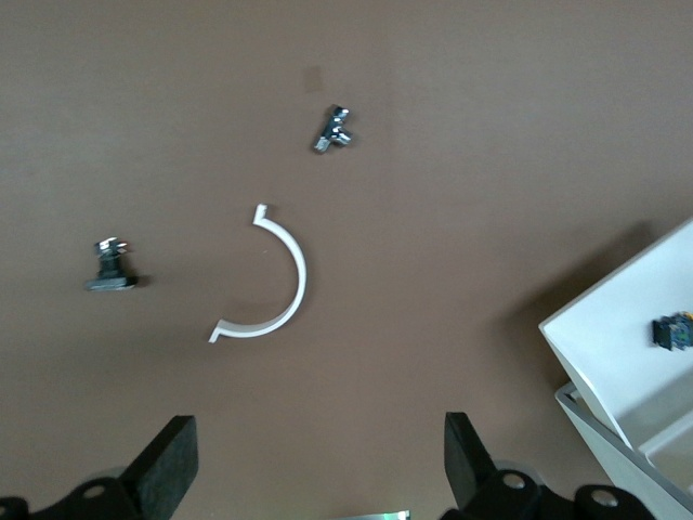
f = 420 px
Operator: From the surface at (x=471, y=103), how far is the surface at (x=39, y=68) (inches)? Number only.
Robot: 20.8
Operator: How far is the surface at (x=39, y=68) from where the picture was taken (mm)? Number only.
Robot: 493
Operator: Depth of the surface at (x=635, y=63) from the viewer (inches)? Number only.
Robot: 21.4
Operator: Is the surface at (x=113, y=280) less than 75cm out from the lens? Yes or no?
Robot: Yes.
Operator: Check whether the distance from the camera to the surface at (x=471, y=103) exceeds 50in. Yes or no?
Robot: No.
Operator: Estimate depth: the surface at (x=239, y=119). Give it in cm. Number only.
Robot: 52.2
